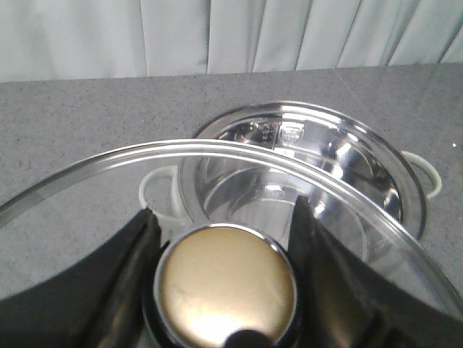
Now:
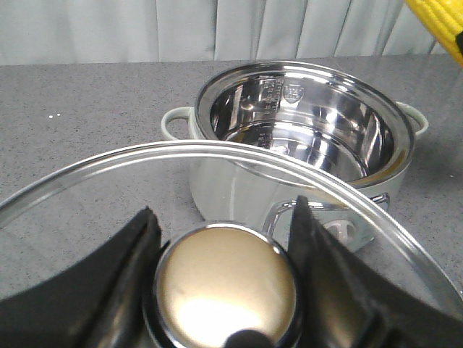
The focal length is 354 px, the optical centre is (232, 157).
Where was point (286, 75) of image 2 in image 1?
[284, 116]
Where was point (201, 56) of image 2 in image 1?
[193, 69]
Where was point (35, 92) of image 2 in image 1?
[9, 117]
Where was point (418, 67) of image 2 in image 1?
[427, 79]
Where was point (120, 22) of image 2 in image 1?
[102, 35]
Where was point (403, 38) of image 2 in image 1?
[411, 47]
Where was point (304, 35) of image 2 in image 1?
[305, 46]
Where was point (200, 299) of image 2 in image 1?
moved
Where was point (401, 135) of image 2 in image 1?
[414, 207]
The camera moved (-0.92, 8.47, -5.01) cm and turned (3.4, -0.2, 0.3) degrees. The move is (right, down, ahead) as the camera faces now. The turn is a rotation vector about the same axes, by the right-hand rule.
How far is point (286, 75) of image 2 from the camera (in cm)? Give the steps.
Same point in image 1: (284, 116)
Lens distortion: small
Corrected for the turn = (284, 116) rotated by (-3.4, 0.2, -0.3) degrees = (285, 137)
Disparity in y = 137 - 75 = 62 px
Pixels from centre = 137 - 157 = -20 px
Depth = (focal length · move down - pixels from centre · move ahead) / disparity = (354 · 8.47 - (-20) · (-5.01)) / 62 = (2998.38 - 100.2) / 62 = 2898.18 / 62 = 46.7 cm
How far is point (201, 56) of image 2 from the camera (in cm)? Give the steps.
Same point in image 1: (193, 69)
Lens distortion: small
Corrected for the turn = (193, 69) rotated by (-3.4, 0.2, -0.3) degrees = (194, 91)
Disparity in y = 91 - 56 = 35 px
Pixels from centre = 91 - 157 = -66 px
Depth = (focal length · move down - pixels from centre · move ahead) / disparity = (354 · 8.47 - (-66) · (-5.01)) / 35 = (2998.38 - 330.66) / 35 = 2667.72 / 35 = 76.2 cm
